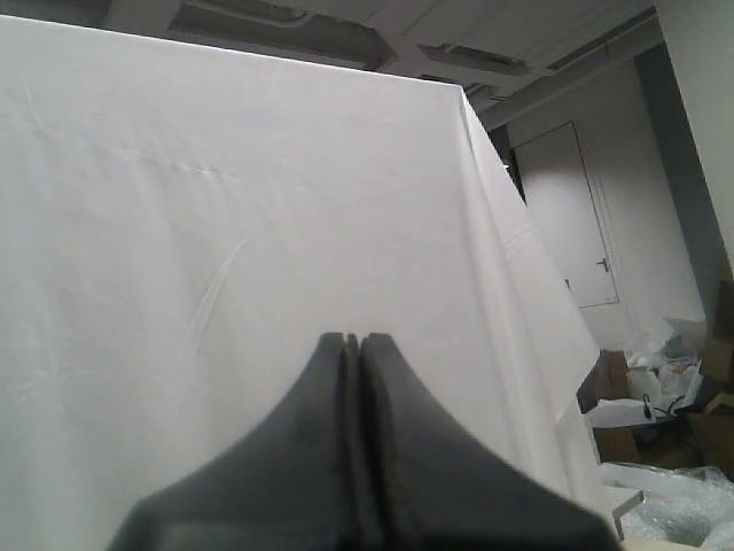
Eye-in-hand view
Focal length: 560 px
**Question:** the depth at the spot at pixel (264, 382)? Measure in cm.
**Answer:** Roughly 81 centimeters from the viewpoint.

**Question:** How much distance lies between the spot at pixel (101, 148) and the spot at pixel (499, 280), point to point? Measure in cm.
**Answer:** It's about 75 centimeters.

**Question:** Give me the direct distance from the spot at pixel (179, 426) to the spot at pixel (20, 262). Measure in cm.
**Answer:** Best guess: 28 centimeters.

**Question:** Please report the distance between the lens and the spot at pixel (548, 451). Measure in cm.
**Answer:** Roughly 109 centimeters.

**Question:** Need the closer of the spot at pixel (499, 280) and the spot at pixel (179, 426) to the camera.
**Answer:** That would be the spot at pixel (179, 426).

